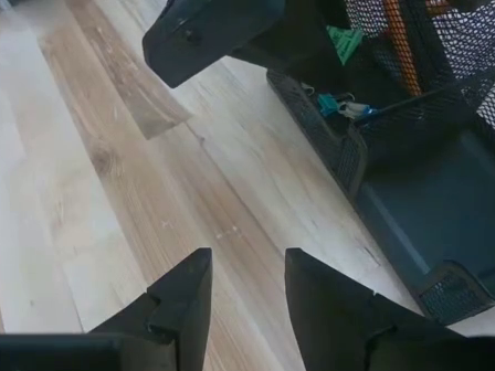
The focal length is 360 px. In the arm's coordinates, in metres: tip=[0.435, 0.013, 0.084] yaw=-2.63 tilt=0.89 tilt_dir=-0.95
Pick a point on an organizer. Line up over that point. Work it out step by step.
Organizer: pixel (434, 220)
Where the gripper would land: (259, 326)
Error right in the image ≈ 0.106 m
Error up in the image ≈ 0.055 m
Image right, in the arm's axes = (cos(yaw), sin(yaw)) = (cos(-2.63), sin(-2.63)) = (-0.872, -0.490)
Image up, in the arm's axes = (-sin(yaw), cos(yaw)) = (0.490, -0.872)
Move = error right × image right + error up × image up = 0.106 × (-0.872, -0.490) + 0.055 × (0.490, -0.872) = (-0.065, -0.100) m
Goal = tip + move = (0.435, 0.013) + (-0.065, -0.100) = (0.370, -0.087) m
Distance to move = √((-0.065)² + (-0.100)²) = 0.119 m
Lined up before the move (within 0.02 m)? 0.119 ≥ 0.02, so no
